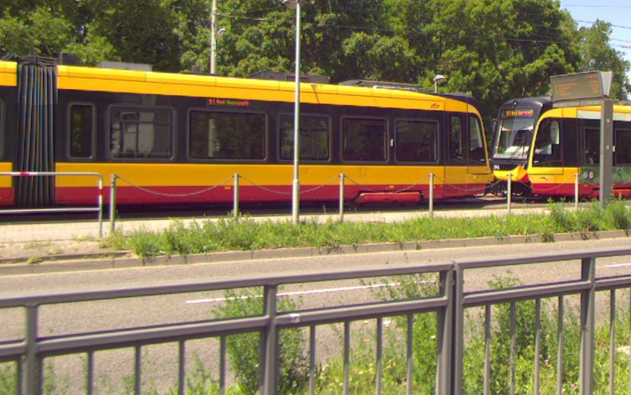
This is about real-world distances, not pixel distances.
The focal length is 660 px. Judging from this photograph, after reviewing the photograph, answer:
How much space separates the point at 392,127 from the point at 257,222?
815 cm

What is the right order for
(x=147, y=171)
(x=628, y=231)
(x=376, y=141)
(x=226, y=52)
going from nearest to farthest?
(x=628, y=231) < (x=147, y=171) < (x=376, y=141) < (x=226, y=52)

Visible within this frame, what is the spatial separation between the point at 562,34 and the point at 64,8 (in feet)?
138

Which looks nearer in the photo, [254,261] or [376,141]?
[254,261]

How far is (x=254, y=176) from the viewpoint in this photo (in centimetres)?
1732

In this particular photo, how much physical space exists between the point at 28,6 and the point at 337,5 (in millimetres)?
24223

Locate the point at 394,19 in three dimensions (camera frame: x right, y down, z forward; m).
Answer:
(5.71, -12.22, 46.31)

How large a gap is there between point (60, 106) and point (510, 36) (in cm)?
4751

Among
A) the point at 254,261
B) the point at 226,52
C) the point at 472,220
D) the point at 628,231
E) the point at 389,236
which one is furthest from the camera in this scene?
the point at 226,52

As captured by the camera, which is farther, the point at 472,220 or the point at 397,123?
the point at 397,123

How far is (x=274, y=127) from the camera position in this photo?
17439 millimetres

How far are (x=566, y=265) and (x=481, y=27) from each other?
128 feet

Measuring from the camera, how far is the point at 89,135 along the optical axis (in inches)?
620

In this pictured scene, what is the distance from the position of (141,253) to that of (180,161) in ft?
22.4

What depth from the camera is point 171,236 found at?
407 inches

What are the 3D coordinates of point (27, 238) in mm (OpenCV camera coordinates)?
(-4125, 555, 10162)

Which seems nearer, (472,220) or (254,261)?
(254,261)

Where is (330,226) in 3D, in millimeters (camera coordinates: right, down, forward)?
(283, 461, 11468)

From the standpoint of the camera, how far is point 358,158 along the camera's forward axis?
18.6m

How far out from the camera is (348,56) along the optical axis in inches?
1753

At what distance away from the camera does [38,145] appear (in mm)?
15457

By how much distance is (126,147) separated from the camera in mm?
18545

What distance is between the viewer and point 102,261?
9.78 metres
